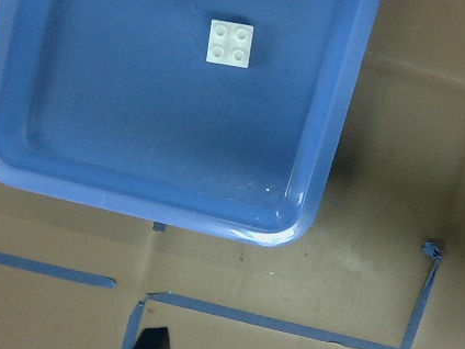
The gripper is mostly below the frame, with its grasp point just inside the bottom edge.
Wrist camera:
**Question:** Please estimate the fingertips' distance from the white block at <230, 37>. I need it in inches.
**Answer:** 10.7 inches

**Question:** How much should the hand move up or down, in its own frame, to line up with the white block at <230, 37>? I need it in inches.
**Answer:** up: 4.6 inches

